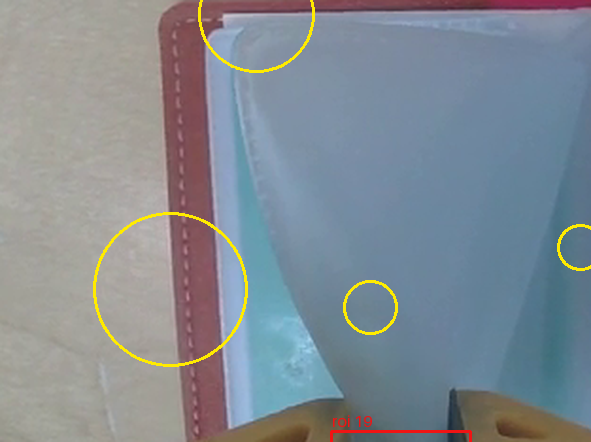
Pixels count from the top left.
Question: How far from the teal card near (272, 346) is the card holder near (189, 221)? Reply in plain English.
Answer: I'd say 1.1 inches.

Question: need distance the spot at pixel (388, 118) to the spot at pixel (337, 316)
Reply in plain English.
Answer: ~1.2 inches

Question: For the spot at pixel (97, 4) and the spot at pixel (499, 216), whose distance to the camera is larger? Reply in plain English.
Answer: The spot at pixel (97, 4) is the more distant one.

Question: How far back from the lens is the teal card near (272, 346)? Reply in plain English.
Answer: That's 5.3 inches.

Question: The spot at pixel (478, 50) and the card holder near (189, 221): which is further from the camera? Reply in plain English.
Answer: The card holder near (189, 221) lies farther out.

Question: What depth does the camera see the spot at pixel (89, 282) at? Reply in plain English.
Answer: The camera is 6.3 inches from the spot at pixel (89, 282).

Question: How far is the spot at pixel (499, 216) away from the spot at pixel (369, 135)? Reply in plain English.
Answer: The distance is about 0.9 inches.

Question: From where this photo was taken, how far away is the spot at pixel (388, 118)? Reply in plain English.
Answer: 4.3 inches, roughly.

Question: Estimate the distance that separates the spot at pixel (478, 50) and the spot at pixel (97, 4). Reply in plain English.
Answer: Looks like 2.9 inches.

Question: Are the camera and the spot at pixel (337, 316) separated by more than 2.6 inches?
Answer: Yes

